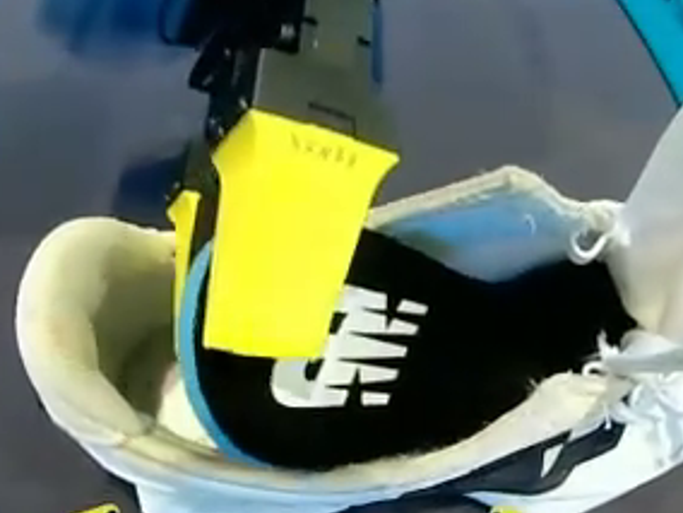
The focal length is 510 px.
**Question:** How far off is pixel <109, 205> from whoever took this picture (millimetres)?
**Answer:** Approx. 229 mm.

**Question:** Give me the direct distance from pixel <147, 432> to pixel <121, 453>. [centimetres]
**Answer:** Approx. 0.8 cm.

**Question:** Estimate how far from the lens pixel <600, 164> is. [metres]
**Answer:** Approx. 0.283 m.

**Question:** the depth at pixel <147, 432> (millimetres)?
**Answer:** Approx. 99 mm.

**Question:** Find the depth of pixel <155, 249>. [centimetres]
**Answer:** Approx. 11.3 cm.

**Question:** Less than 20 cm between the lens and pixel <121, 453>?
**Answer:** Yes.

